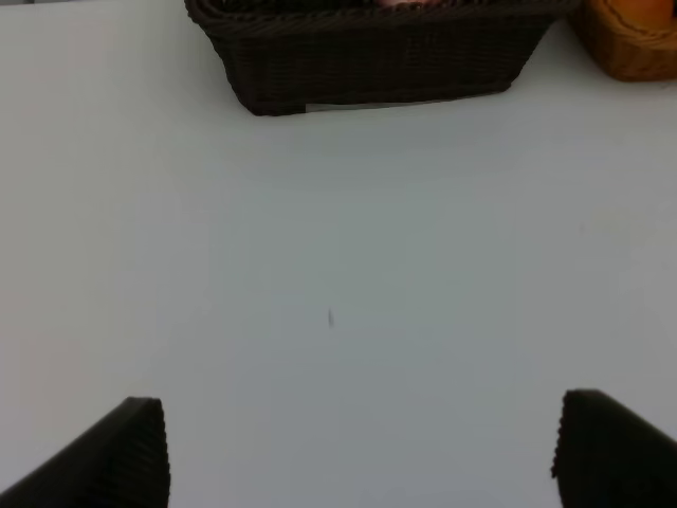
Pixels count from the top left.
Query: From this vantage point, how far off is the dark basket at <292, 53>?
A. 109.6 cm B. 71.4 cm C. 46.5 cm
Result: C. 46.5 cm
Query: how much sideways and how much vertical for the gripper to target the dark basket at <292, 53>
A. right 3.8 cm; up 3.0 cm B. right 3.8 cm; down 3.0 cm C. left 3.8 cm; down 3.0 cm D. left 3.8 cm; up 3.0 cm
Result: D. left 3.8 cm; up 3.0 cm
